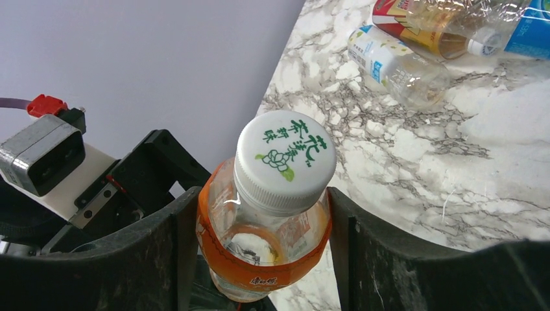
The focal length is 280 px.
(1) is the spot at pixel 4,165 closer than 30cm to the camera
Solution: yes
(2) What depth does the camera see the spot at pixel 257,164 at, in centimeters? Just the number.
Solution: 9
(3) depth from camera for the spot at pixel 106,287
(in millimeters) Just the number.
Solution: 61
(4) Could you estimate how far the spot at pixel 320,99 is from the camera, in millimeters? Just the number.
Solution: 576
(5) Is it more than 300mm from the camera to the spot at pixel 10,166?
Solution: no
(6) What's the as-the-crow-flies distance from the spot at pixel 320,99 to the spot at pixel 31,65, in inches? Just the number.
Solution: 23
